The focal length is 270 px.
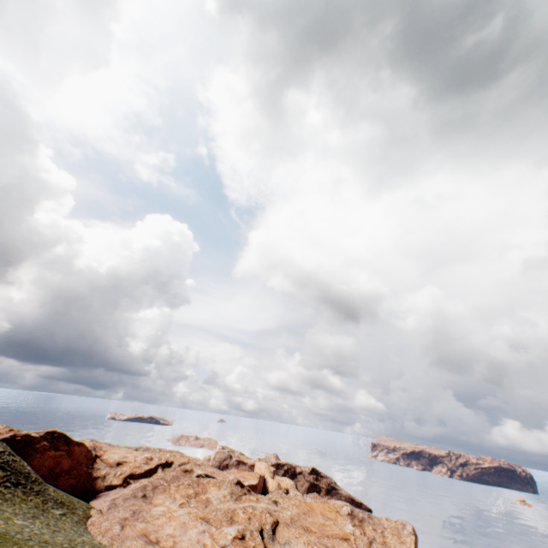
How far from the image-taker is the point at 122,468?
59.8 meters

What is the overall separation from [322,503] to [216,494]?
19.6 meters

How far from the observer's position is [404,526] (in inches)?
2306

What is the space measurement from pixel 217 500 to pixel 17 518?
32738mm

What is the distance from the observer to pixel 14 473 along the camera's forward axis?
1223 inches

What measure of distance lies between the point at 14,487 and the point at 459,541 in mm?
104961

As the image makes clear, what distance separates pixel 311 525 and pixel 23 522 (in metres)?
37.7

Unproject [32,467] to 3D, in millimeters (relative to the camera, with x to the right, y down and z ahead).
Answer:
(-36012, 28848, 40938)

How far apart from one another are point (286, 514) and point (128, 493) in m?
25.2

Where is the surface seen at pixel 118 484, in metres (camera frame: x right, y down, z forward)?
(-30.27, 40.95, 53.38)

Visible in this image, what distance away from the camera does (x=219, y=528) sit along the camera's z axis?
3634 centimetres

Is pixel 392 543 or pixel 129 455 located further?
pixel 129 455

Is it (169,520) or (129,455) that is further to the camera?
(129,455)

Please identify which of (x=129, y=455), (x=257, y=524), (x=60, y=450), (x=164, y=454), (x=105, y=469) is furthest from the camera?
(x=164, y=454)

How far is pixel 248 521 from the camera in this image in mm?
37219

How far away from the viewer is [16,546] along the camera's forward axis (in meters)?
19.4

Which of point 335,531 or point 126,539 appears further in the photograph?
point 335,531

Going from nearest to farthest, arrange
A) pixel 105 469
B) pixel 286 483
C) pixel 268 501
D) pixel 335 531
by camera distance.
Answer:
pixel 335 531 < pixel 268 501 < pixel 105 469 < pixel 286 483

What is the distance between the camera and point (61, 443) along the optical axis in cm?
4644

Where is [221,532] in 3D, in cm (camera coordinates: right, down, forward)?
(-654, 3206, 3403)

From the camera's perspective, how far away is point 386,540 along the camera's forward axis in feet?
179

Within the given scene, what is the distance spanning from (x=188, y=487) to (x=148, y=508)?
14832mm

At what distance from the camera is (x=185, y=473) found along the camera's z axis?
182 feet
